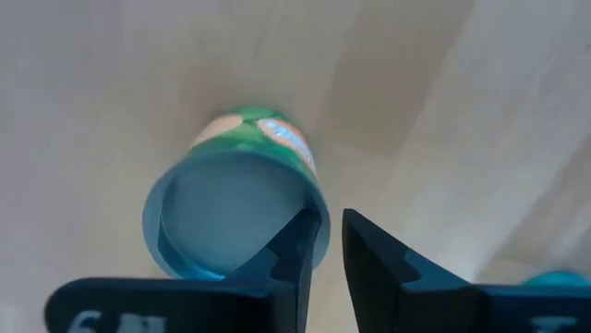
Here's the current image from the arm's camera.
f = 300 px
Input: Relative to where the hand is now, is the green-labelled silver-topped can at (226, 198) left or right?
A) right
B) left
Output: B
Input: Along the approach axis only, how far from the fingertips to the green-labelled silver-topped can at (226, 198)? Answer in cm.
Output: 0.6 cm
